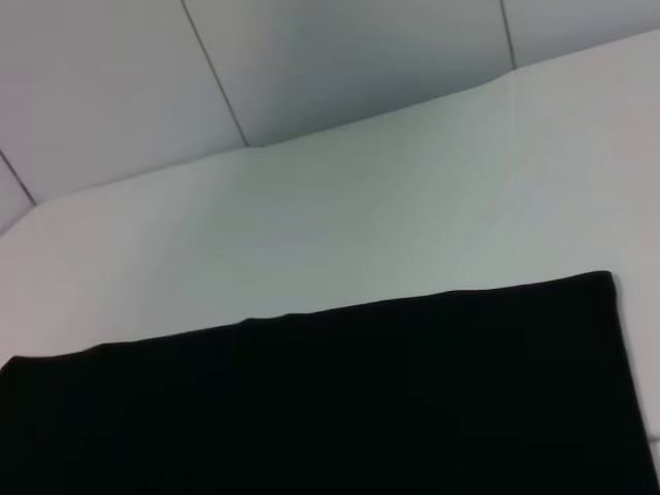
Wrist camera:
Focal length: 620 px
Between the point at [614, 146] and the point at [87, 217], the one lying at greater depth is the point at [87, 217].
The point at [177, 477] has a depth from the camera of 39.8 centimetres.
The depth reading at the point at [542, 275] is 44.1 centimetres.
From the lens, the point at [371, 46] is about 82.1 centimetres away.
